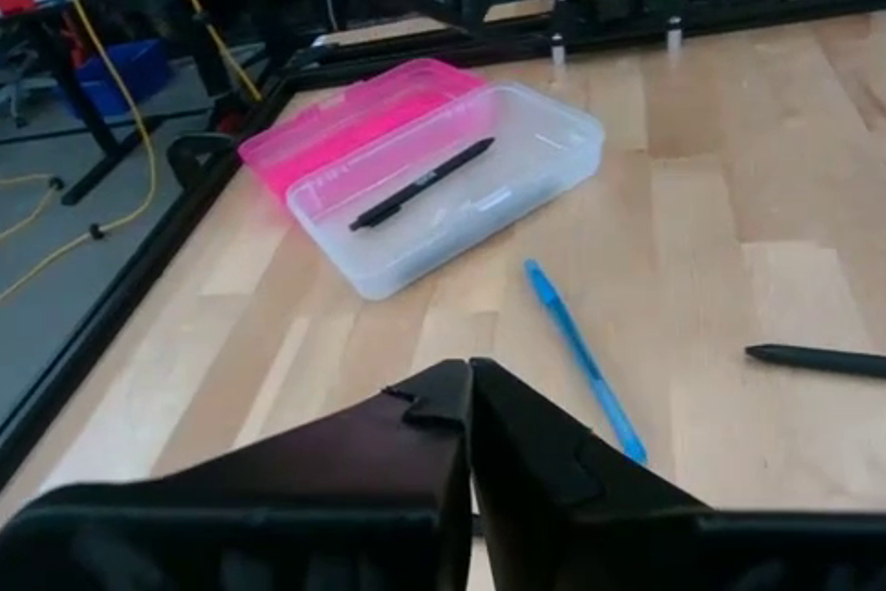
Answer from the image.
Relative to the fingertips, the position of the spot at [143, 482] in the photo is lower.
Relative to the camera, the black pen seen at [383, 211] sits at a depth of 45 centimeters.
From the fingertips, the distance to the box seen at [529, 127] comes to 42 centimeters.
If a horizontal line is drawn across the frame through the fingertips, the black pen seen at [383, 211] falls above it.
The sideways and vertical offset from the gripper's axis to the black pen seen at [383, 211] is 3 centimeters to the left and 4 centimeters down.
